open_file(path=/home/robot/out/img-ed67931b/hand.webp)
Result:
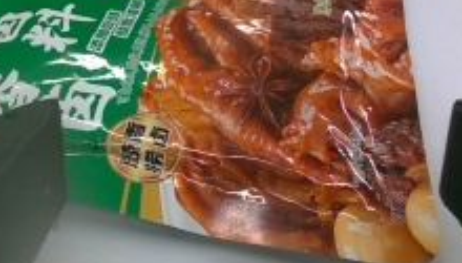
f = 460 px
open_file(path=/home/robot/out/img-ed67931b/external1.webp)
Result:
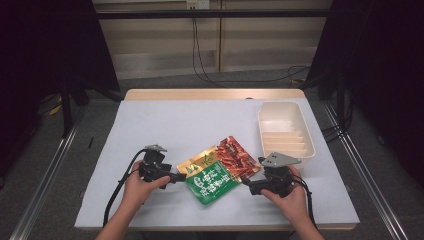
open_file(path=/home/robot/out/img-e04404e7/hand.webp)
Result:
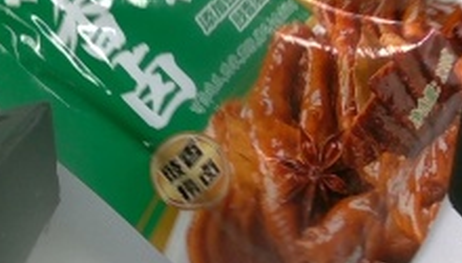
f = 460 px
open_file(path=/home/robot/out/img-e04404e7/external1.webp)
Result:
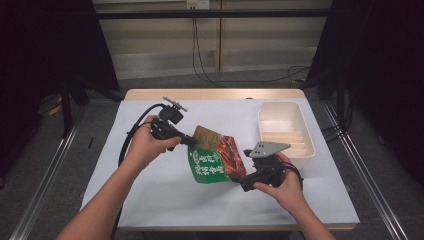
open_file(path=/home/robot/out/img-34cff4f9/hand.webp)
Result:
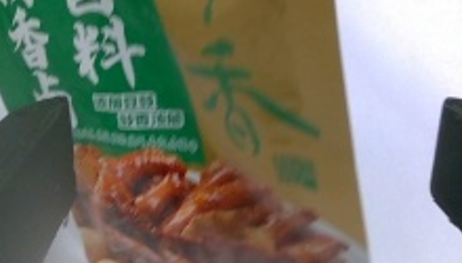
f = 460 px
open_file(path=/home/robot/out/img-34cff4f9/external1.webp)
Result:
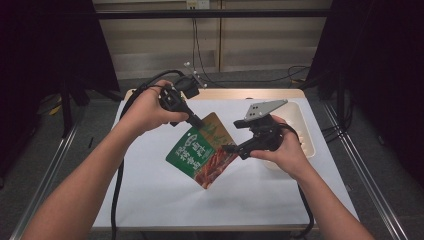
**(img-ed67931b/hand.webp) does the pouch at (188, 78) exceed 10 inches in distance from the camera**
no

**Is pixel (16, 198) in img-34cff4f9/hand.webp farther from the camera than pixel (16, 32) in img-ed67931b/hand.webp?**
no

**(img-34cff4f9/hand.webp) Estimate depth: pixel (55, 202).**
3.5 inches

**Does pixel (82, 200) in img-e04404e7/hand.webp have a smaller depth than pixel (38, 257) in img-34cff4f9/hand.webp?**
no

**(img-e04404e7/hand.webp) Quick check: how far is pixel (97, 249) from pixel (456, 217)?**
5.8 inches

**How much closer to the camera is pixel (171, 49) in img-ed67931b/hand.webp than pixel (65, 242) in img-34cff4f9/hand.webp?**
4.0 inches

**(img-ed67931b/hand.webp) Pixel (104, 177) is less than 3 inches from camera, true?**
no

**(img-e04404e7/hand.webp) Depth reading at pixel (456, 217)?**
7.8 inches

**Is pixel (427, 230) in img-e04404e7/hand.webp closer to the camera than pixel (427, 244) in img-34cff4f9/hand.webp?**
yes

